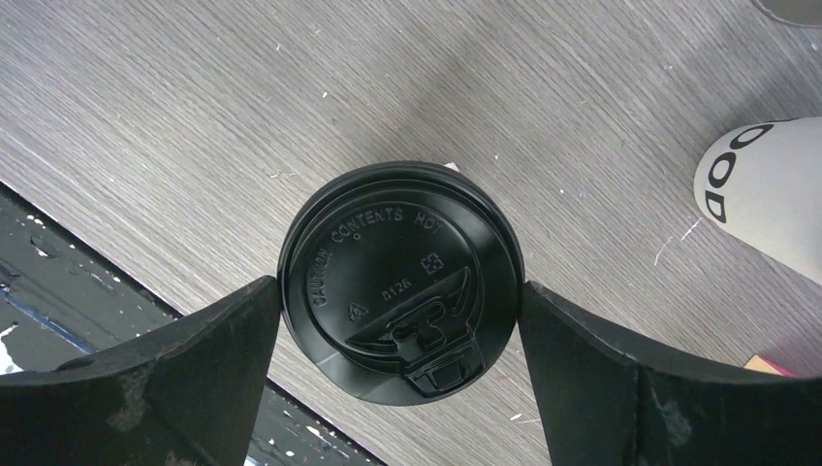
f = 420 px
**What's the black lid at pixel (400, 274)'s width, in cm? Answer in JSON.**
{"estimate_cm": 8.5}

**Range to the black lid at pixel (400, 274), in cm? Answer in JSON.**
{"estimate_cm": 14.0}

